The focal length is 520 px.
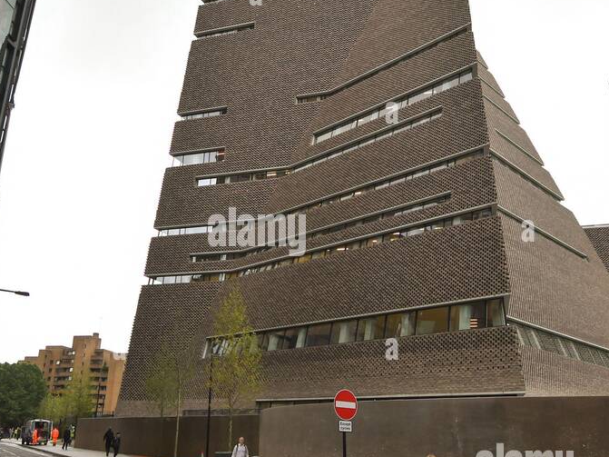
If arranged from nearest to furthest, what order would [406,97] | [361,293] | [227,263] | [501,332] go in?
[501,332] → [361,293] → [406,97] → [227,263]

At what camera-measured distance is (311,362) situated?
2880 cm

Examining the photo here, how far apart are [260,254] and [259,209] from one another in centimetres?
484

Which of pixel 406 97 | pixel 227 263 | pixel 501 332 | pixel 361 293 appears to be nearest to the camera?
pixel 501 332

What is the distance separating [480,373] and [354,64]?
25707mm

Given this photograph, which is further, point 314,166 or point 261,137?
point 261,137

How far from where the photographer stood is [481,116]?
2834 centimetres

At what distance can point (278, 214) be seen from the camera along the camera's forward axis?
37.9m

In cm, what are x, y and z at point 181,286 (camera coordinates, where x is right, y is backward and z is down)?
(-999, -4072, 478)

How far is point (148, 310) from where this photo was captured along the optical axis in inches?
1601

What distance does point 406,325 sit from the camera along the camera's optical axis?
2582 cm

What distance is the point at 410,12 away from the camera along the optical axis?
37458mm

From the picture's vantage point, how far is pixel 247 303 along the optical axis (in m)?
34.9

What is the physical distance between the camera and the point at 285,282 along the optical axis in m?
33.3

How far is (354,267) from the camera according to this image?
2971cm

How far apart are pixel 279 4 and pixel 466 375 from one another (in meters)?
39.8

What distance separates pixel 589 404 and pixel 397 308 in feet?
48.0

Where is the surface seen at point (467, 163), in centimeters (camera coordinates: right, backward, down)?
(812, -2743, -312)

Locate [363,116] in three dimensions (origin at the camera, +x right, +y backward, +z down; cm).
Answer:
(381, -3627, -737)

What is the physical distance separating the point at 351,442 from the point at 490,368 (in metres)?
9.22

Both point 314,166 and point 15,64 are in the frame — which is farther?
point 314,166

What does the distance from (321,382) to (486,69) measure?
21198 millimetres
